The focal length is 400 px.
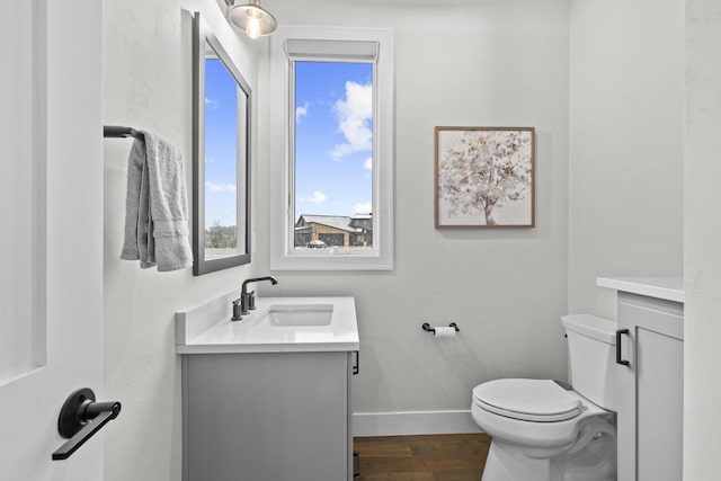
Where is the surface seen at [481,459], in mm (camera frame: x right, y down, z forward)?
(617, 1114, 2043)

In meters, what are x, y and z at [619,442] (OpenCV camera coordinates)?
(0.88, 0.69, 1.37)

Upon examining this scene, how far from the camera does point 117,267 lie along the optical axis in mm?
963

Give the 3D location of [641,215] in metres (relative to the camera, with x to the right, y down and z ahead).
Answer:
(1.29, -0.11, 1.83)

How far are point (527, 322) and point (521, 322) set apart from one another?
41 millimetres

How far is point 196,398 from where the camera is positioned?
51.6 inches

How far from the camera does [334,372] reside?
1.31 meters

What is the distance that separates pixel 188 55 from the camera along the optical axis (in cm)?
138

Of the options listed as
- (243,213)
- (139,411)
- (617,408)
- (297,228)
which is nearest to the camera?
(139,411)

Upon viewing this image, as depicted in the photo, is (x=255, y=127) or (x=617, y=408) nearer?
(x=617, y=408)

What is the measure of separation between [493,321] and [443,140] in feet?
3.59

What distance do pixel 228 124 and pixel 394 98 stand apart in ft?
3.23

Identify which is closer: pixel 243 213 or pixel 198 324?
pixel 198 324

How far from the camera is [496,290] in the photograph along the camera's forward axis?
7.70 ft

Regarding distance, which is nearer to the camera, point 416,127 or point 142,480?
point 142,480

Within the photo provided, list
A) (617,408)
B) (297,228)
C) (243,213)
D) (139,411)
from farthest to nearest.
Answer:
1. (297,228)
2. (243,213)
3. (617,408)
4. (139,411)

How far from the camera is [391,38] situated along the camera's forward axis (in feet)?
7.49

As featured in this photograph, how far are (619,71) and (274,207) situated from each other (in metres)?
1.90

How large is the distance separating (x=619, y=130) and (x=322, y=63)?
163cm

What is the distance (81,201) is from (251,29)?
4.78 feet

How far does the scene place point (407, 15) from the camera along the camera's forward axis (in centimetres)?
230

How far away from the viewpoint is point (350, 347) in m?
1.30

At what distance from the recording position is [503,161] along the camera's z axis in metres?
2.33
